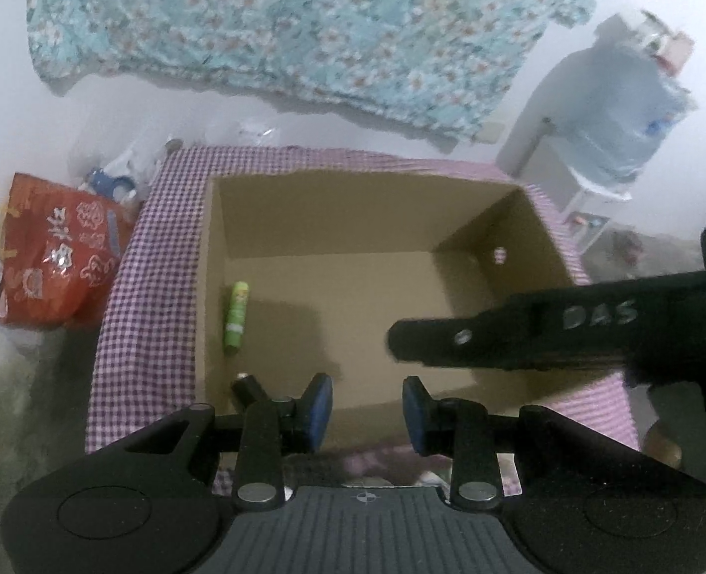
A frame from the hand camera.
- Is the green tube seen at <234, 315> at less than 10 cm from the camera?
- no
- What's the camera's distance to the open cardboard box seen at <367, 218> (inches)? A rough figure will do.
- 14 in
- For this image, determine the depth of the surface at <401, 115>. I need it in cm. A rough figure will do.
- 90 cm
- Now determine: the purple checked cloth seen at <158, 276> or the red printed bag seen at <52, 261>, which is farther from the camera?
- the red printed bag
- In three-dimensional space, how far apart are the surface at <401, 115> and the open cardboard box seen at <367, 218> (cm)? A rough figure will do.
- 67 cm
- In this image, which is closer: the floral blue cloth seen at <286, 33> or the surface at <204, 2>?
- the surface at <204, 2>
